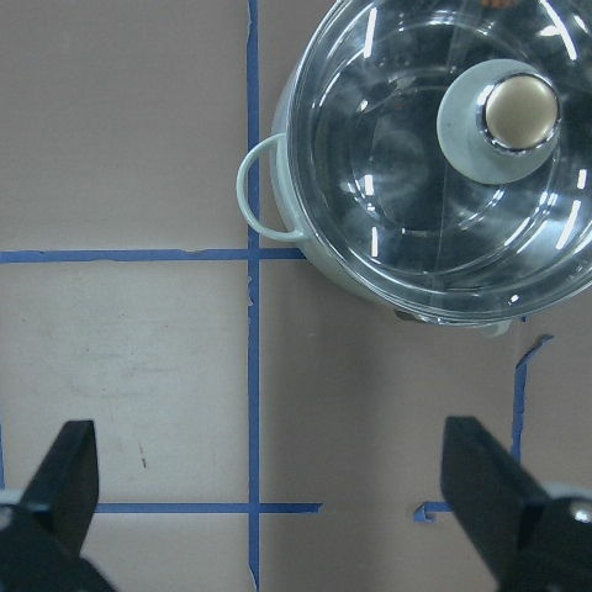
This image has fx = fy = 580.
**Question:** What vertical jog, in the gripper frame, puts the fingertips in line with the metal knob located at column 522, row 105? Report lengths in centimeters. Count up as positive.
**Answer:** 10.5

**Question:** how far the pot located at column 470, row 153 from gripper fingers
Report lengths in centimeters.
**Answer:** 23.5

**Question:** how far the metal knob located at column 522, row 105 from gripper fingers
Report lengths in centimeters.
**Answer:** 24.1

